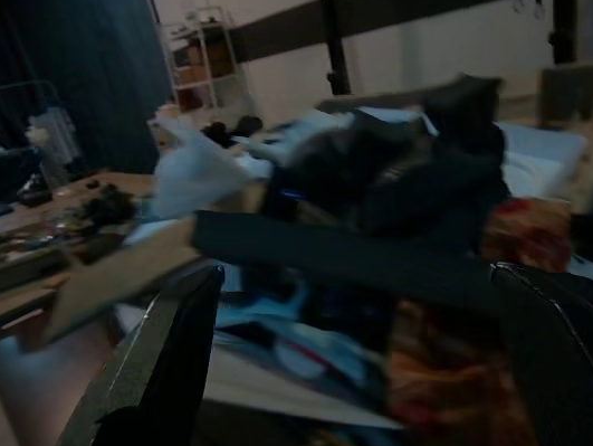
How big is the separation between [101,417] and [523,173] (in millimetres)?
254

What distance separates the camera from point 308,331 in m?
0.19

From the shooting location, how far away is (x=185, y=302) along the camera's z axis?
86mm

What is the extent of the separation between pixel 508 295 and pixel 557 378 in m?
0.02

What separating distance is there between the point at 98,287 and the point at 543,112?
1.177ft

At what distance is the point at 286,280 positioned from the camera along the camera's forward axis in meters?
0.20

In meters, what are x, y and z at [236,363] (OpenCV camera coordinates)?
(-0.025, 0.059, 0.192)

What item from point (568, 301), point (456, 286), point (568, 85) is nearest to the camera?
point (568, 301)

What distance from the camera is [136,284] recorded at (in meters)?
0.23

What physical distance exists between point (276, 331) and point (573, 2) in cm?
84.5

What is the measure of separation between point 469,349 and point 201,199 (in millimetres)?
141

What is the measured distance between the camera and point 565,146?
0.26 meters

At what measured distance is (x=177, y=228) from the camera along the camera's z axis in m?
0.25

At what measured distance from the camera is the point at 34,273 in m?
0.89

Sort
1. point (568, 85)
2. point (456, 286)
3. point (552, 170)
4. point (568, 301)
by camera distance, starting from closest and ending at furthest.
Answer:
point (568, 301) < point (456, 286) < point (552, 170) < point (568, 85)

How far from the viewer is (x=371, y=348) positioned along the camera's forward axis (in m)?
0.17

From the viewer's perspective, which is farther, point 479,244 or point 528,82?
point 528,82

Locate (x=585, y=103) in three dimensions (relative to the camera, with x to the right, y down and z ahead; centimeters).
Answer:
(24.2, -10.0, 36.3)

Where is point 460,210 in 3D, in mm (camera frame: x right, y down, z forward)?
(62, -5, 169)

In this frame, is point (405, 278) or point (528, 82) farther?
point (528, 82)

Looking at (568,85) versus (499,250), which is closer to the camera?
(499,250)

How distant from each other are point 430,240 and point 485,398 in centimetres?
5.8

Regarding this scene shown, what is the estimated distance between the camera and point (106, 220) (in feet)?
2.98
